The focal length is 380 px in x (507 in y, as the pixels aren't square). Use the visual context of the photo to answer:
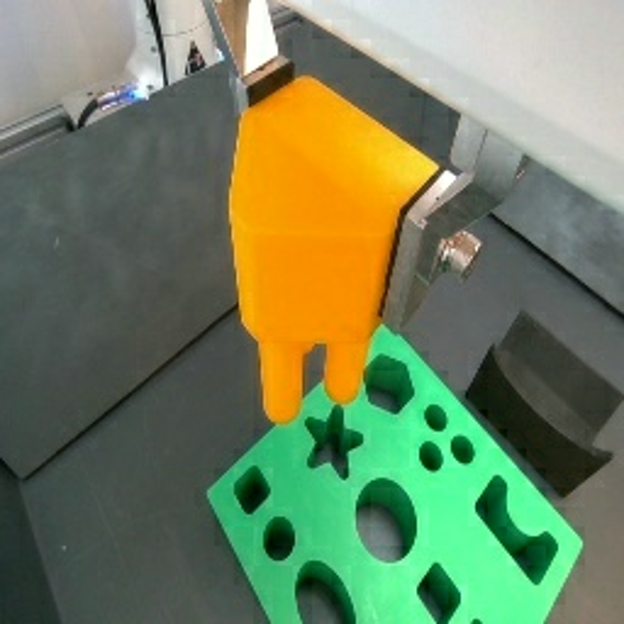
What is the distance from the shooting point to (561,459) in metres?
0.367

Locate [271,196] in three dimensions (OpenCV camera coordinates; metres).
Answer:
(-0.010, -0.027, 0.114)

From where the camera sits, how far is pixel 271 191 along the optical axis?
0.115 meters

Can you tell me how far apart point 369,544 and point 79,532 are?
0.896 ft

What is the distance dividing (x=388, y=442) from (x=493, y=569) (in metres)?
0.111

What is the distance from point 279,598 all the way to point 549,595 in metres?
0.213

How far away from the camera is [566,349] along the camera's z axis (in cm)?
43.4

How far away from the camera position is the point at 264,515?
0.323m

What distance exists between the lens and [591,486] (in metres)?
0.391

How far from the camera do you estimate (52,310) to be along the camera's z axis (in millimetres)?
462

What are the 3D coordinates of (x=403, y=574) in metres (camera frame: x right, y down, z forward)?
(0.079, 0.156, 0.304)

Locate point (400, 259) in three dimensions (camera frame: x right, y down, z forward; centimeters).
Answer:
(2.9, -1.3, 11.6)

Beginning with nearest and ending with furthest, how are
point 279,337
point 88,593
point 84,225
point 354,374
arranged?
point 279,337
point 354,374
point 88,593
point 84,225

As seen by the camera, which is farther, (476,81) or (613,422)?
(613,422)

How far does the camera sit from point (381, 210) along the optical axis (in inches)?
4.39

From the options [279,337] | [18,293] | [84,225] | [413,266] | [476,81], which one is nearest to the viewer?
[476,81]

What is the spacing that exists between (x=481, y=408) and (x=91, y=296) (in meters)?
0.478

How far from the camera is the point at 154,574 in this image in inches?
13.50

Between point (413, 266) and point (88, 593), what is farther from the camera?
point (88, 593)

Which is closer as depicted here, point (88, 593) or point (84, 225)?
point (88, 593)

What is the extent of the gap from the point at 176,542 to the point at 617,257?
635mm

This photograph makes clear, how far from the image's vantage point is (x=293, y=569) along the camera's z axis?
303mm

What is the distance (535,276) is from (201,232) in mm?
469
